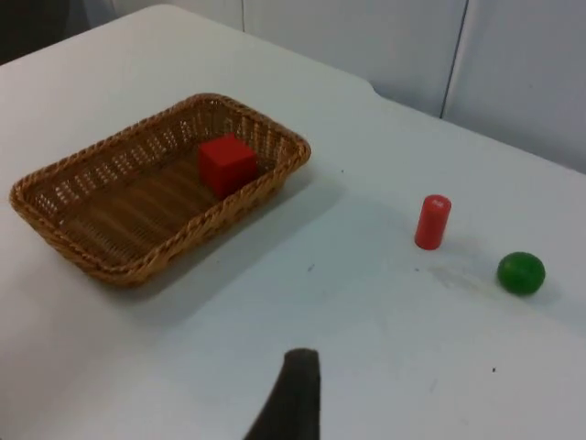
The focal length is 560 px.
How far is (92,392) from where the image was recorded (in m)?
0.486

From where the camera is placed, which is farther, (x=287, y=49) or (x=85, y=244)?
(x=287, y=49)

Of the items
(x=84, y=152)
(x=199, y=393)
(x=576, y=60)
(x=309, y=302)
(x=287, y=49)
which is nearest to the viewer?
(x=199, y=393)

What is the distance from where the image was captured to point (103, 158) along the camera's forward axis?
640 millimetres

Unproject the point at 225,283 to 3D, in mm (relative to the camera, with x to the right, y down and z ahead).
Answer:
(-69, 50, 577)

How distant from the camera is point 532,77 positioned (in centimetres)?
72.8

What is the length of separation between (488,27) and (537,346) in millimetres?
422

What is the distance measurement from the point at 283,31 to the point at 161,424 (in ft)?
2.313

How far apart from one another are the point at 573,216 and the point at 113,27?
815 mm

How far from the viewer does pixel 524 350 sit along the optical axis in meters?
0.526

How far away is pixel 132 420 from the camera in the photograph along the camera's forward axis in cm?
46.8

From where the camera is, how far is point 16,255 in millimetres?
600

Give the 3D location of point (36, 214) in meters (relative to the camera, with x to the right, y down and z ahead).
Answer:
(-0.251, -0.021, 0.553)

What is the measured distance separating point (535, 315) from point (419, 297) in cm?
11.2

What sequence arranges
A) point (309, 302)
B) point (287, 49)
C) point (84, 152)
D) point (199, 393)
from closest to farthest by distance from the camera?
point (199, 393), point (309, 302), point (84, 152), point (287, 49)

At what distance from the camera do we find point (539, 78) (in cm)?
72.3

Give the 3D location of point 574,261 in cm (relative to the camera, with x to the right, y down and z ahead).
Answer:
(30.7, 2.8, 61.2)

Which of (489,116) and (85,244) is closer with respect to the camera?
(85,244)

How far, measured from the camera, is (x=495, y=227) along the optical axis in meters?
0.648

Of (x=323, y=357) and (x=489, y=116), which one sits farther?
(x=489, y=116)

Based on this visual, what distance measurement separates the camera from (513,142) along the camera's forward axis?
80.0cm

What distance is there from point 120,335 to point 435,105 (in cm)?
57.1

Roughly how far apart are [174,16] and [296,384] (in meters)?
1.070
